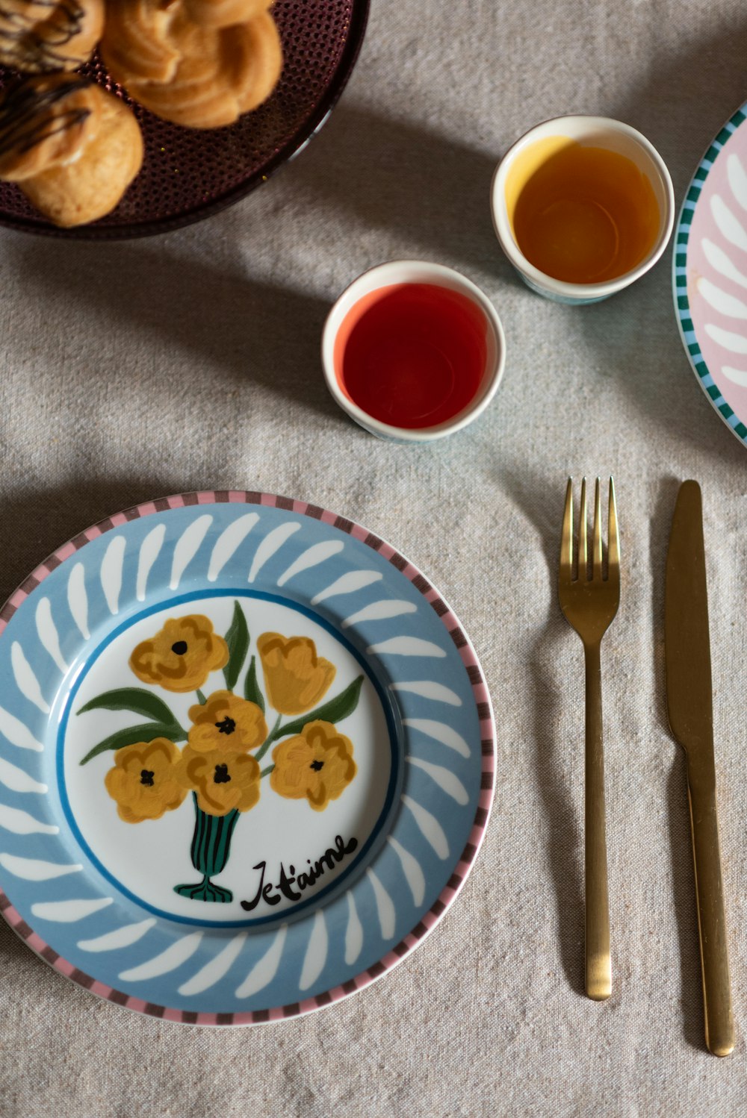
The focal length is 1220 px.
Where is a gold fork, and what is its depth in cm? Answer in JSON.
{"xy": [594, 625], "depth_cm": 47.7}
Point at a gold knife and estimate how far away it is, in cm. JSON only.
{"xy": [695, 745], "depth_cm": 47.5}
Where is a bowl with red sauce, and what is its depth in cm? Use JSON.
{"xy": [411, 350], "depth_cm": 47.6}
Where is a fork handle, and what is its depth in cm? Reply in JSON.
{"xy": [594, 837], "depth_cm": 46.3}
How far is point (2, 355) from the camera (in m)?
0.488
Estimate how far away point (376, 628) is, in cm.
45.8
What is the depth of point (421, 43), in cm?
50.5
